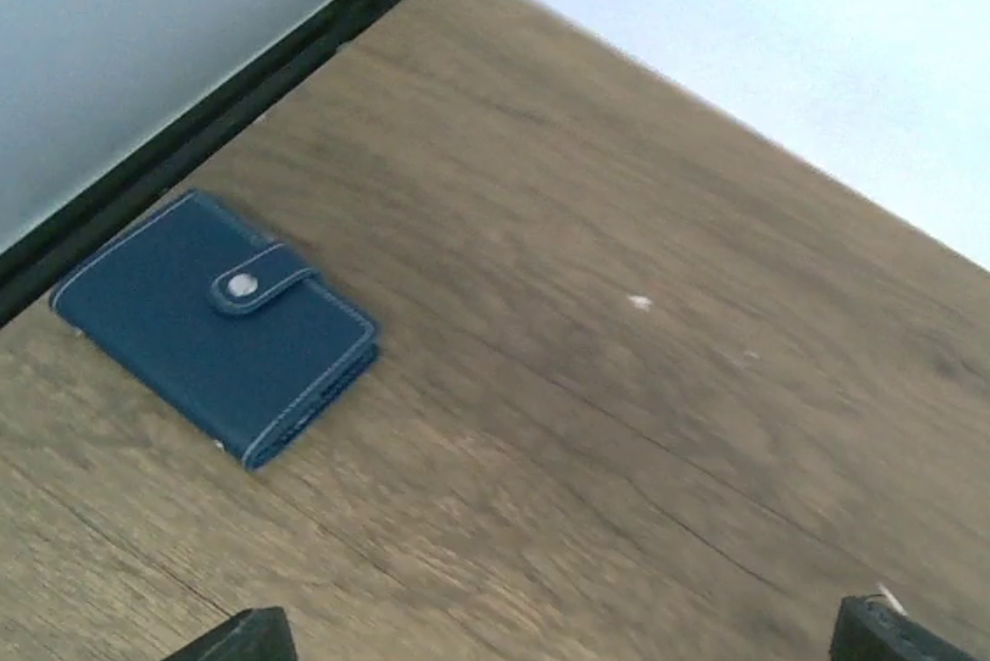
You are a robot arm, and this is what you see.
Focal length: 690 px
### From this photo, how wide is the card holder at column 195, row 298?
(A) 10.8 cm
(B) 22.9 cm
(A) 10.8 cm

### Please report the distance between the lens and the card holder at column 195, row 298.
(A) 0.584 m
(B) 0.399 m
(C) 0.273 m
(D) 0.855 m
(C) 0.273 m

